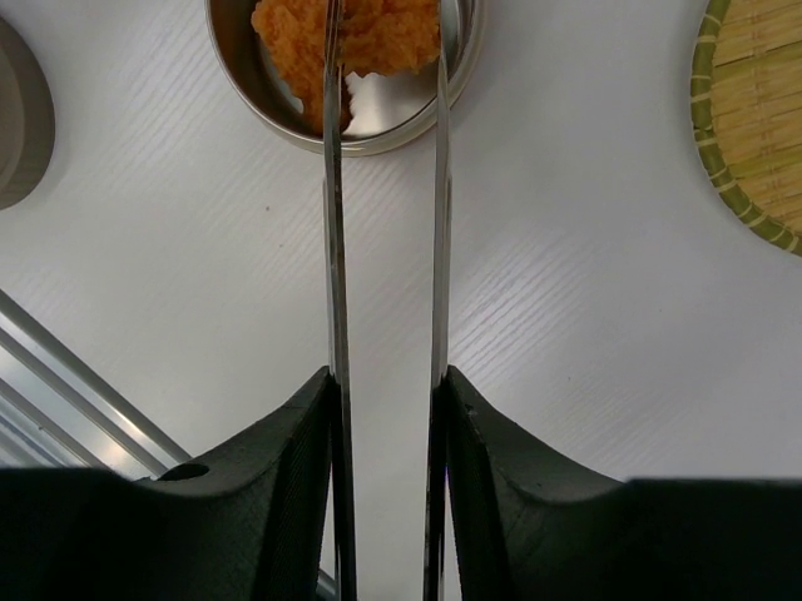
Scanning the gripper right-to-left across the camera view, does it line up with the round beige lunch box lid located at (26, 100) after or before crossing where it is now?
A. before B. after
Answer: B
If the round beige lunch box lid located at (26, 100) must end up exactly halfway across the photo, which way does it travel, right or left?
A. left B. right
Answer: B
